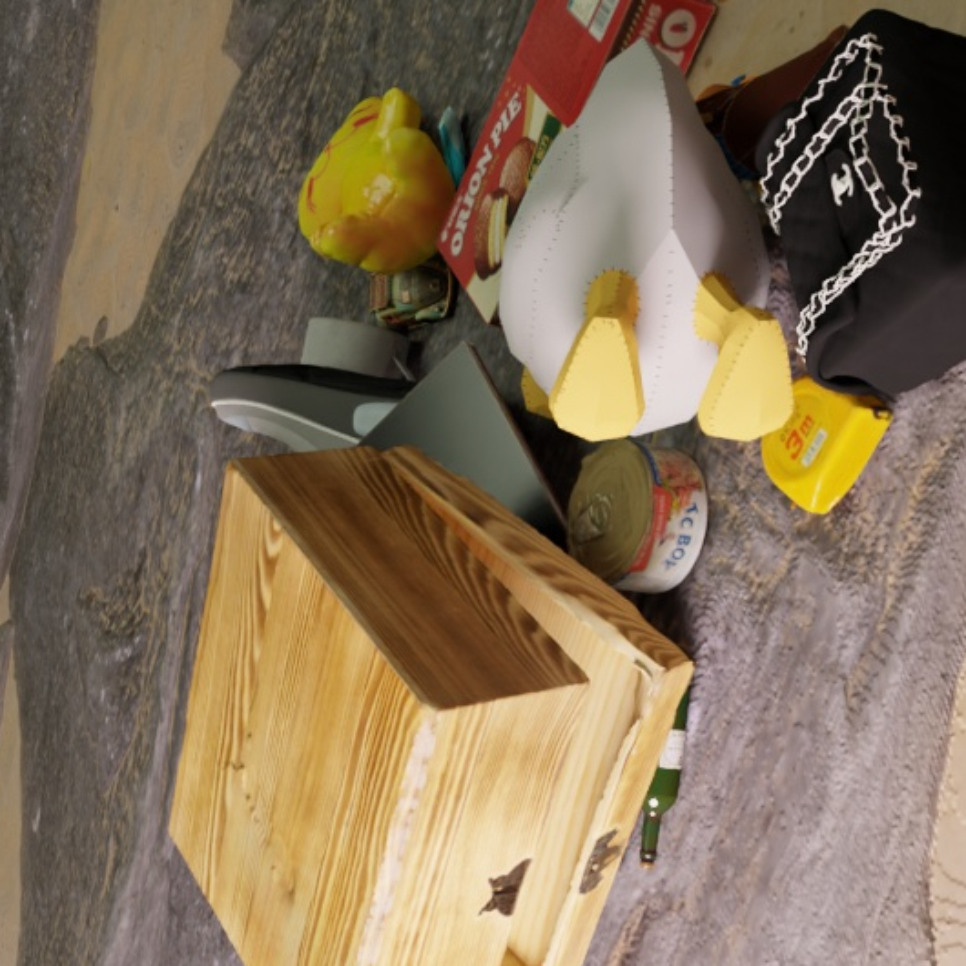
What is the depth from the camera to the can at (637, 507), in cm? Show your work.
Edge pixels: (635, 440), (635, 594)
Actual size across the view ~ 8.8 cm
Size in the image = 594 - 440 = 154 px
Focal length ~ 1670 px
Distance = focal length * actual size / size in the image = 1670 * 8.8 / 154 = 95.4 cm
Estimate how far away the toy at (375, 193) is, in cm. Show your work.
Edge pixels: (388, 89), (386, 275)
Actual size across the view ~ 14.1 cm
Size in the image = sqrt((388 - 386)**2 + (275 - 89)**2) = 186 px
Distance = focal length * actual size / size in the image = 1670 * 14.1 / 186 = 126.6 cm
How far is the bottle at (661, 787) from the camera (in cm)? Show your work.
Edge pixels: (691, 700), (639, 859)
Actual size across the view ~ 9.2 cm
Size in the image = sqrt((691 - 639)**2 + (859 - 700)**2) = 167 px
Distance = focal length * actual size / size in the image = 1670 * 9.2 / 167 = 92.0 cm
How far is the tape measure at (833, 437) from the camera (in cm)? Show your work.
Edge pixels: (867, 396), (802, 510)
Actual size across the view ~ 6.5 cm
Size in the image = sqrt((867 - 802)**2 + (510 - 396)**2) = 131 px
Distance = focal length * actual size / size in the image = 1670 * 6.5 / 131 = 82.9 cm
